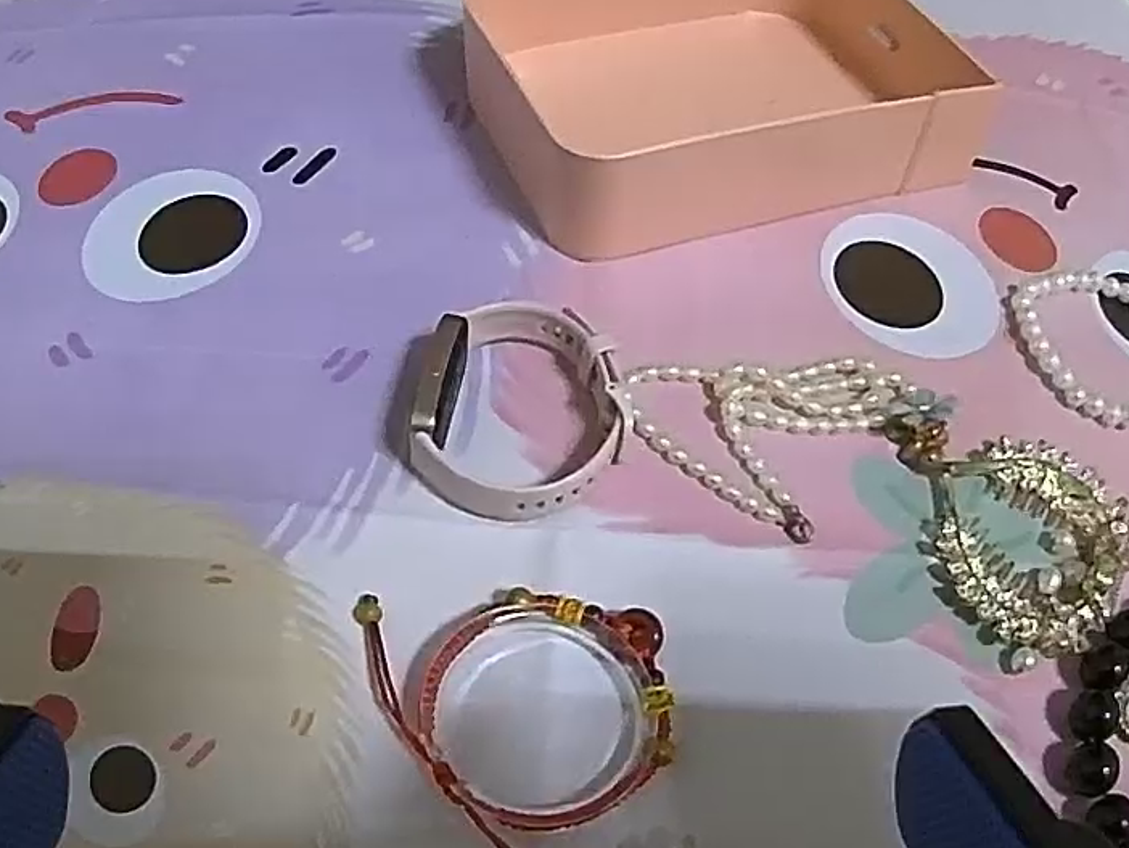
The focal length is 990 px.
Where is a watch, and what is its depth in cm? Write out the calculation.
Pixel: (507, 322)
Edges: (407, 411), (623, 411)
Apparent span = 623 - 407 = 216 px
True span: about 6.3 cm
Distance from the camera = focal length * true span / apparent span = 990 * 6.3 / 216 = 28.9 cm
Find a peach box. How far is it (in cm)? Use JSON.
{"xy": [703, 82], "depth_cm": 38.0}
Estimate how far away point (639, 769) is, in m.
0.229
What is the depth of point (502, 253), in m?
0.329
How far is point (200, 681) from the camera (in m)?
0.245
